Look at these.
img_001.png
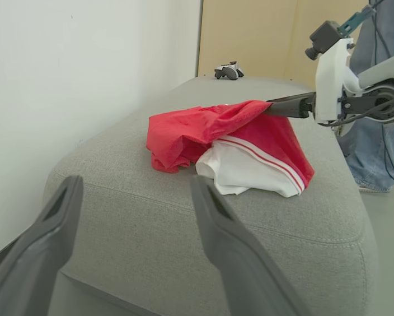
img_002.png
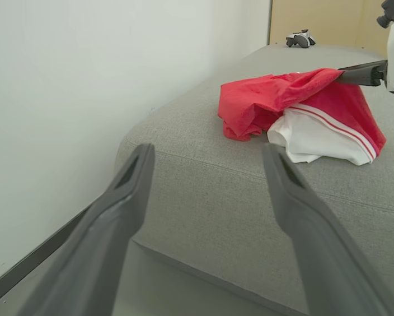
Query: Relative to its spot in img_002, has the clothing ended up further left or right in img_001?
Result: left
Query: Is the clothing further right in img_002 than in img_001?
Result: yes
